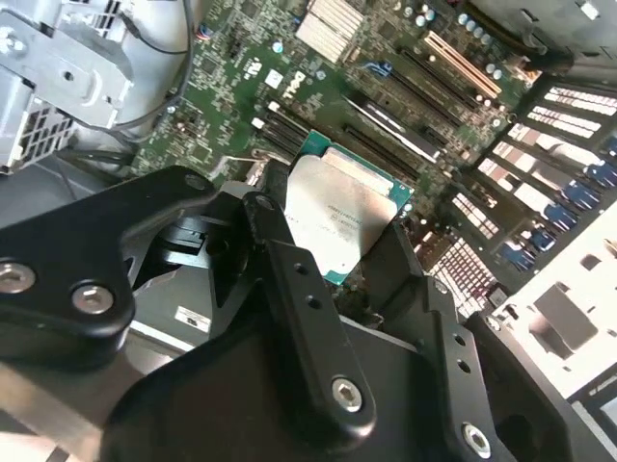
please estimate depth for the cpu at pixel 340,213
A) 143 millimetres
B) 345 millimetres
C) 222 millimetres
A
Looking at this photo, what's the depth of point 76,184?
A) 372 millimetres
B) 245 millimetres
A
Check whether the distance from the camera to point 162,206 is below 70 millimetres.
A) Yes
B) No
B
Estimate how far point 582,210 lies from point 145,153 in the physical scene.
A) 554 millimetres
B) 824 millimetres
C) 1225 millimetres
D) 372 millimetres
D
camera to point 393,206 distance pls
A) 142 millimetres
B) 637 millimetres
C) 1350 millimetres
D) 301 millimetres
A
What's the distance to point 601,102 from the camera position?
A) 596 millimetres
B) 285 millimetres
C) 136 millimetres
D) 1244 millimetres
B
